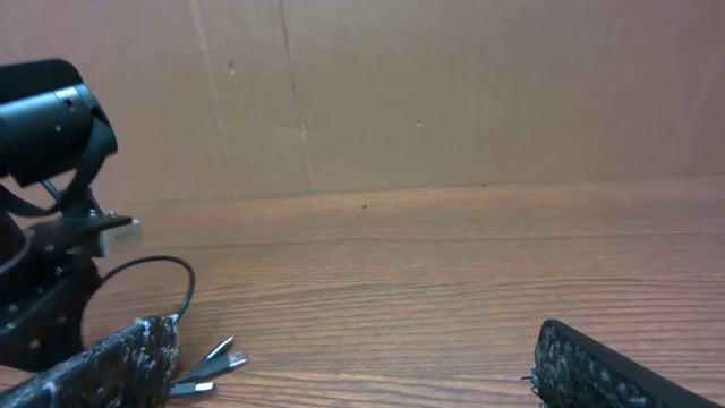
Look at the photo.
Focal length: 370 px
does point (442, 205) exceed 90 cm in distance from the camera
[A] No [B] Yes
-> [A] No
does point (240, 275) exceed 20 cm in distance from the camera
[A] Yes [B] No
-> [A] Yes
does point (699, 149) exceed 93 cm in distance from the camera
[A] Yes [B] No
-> [B] No
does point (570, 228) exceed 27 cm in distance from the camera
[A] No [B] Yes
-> [B] Yes
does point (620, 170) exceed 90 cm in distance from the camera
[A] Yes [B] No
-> [B] No
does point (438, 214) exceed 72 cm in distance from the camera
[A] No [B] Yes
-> [A] No
